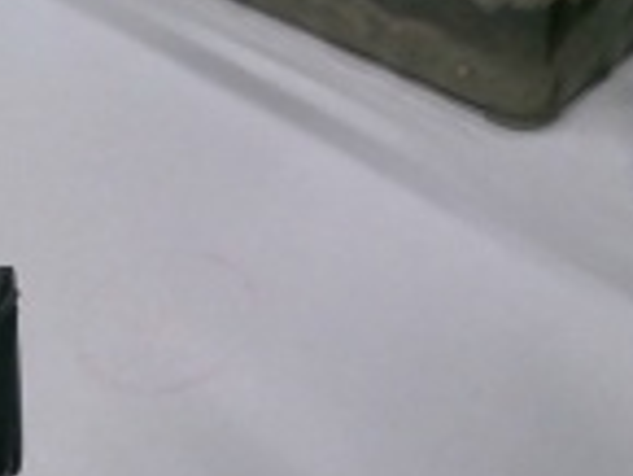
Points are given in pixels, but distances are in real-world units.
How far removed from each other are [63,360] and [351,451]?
6.5cm

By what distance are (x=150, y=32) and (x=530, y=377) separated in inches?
6.29

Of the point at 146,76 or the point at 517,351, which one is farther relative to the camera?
the point at 146,76

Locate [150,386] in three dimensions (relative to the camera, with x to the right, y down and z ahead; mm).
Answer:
(-34, 30, 189)

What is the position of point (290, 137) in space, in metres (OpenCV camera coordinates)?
(-0.007, -0.025, 0.240)

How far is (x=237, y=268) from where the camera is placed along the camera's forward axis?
0.688ft

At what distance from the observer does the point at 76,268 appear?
0.214 meters

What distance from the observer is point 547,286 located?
0.650ft

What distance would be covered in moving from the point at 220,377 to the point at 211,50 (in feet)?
0.383

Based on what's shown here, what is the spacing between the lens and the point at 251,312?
201mm

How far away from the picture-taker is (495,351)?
0.615 ft

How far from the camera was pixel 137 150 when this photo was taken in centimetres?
24.2

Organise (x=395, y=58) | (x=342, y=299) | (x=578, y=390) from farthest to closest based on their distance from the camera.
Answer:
(x=395, y=58), (x=342, y=299), (x=578, y=390)

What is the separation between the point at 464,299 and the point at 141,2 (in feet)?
0.506

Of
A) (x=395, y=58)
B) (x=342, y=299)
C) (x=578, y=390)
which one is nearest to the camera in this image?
(x=578, y=390)

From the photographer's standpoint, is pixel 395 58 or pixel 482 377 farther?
pixel 395 58

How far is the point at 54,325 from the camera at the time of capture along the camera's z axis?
20.3 cm

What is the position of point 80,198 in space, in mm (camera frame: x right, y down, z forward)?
(-58, -10, 231)

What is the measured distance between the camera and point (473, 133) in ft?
0.768

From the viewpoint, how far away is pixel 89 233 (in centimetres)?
22.3

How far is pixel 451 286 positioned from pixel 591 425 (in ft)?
0.137

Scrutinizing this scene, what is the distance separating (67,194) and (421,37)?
96 mm

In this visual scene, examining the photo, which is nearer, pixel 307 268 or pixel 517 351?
pixel 517 351
